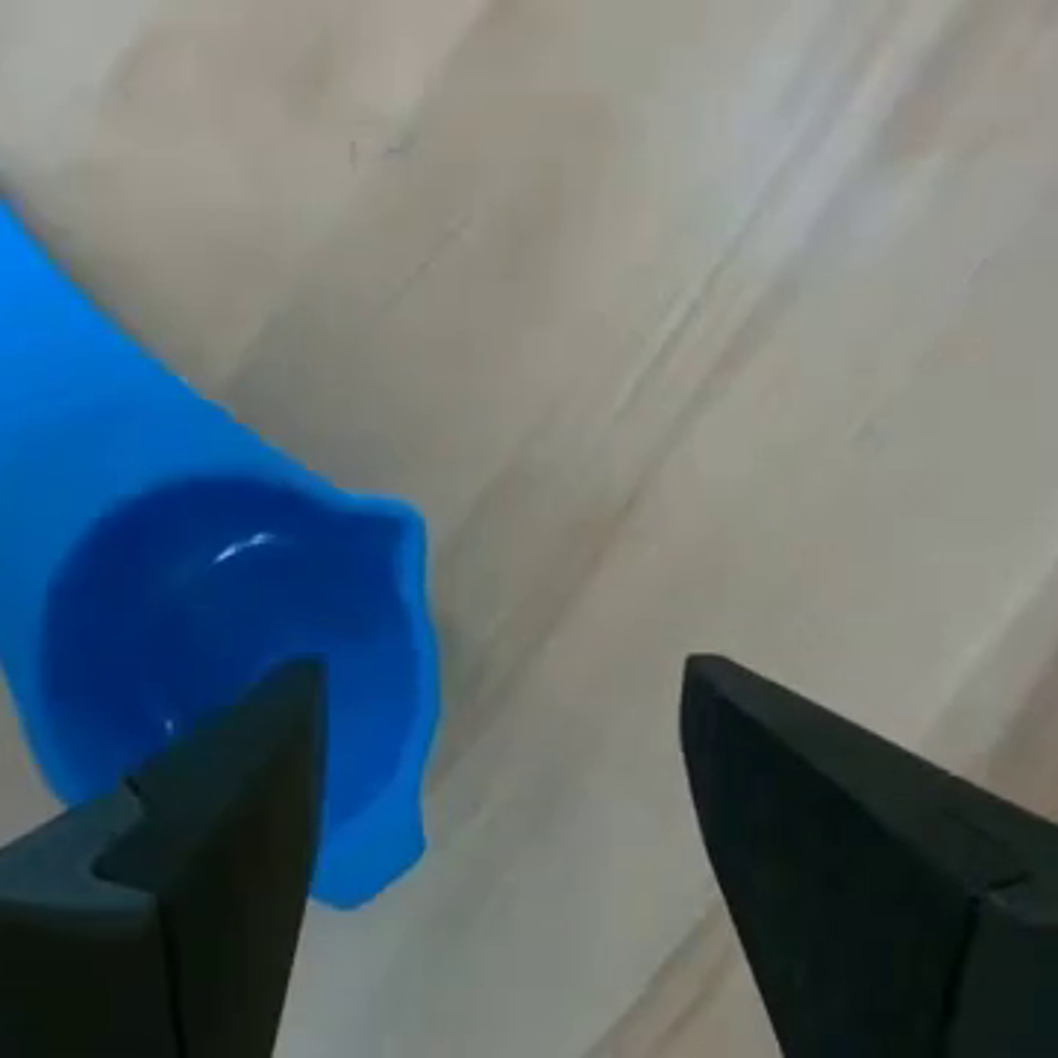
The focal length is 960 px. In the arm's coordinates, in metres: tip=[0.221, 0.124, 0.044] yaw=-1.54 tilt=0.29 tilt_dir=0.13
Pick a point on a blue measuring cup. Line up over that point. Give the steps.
Blue measuring cup: at (171, 559)
Going straight down, the gripper lands at: (498, 625)
Offset right in the image ≈ -0.052 m
Offset up in the image ≈ 0.014 m
Image right, in the arm's axes = (cos(yaw), sin(yaw)) = (cos(-1.54), sin(-1.54)) = (0.031, -1.000)
Image up, in the arm's axes = (-sin(yaw), cos(yaw)) = (1.000, 0.031)
Move = offset right × image right + offset up × image up = -0.052 × (0.031, -1.000) + 0.014 × (1.000, 0.031) = (0.012, 0.052) m
Goal = tip + move = (0.221, 0.124) + (0.012, 0.052) = (0.233, 0.176) m
Distance to move = √(0.012² + 0.052²) = 0.053 m
Lined up before moving (within 0.02 m)? 0.053 ≥ 0.02, so no
